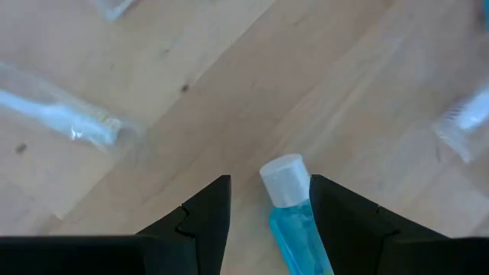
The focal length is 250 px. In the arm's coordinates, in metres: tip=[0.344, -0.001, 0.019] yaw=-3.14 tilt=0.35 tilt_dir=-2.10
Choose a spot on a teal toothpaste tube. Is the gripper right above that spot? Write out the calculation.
Teal toothpaste tube: pixel (294, 214)
Going straight down, the gripper lands at: (260, 175)
Gap right in the picture ~ 0.016 m
Gap up in the picture ~ -0.018 m
Picture right, in the arm's axes = (cos(yaw), sin(yaw)) = (cos(-3.14), sin(-3.14)) = (-1.000, -0.002)
Picture up, in the arm's axes = (-sin(yaw), cos(yaw)) = (0.002, -1.000)
Move = gap right * picture right + gap up * picture up = 0.016 * (-1.000, -0.002) + (-0.018) * (0.002, -1.000) = (-0.016, 0.018) m
Target = tip + move = (0.344, -0.001) + (-0.016, 0.018) = (0.328, 0.017) m
Length of the move = sqrt((-0.016)**2 + 0.018**2) = 0.024 m
Lined up (within 0.02 m)? 0.024 >= 0.02, so no
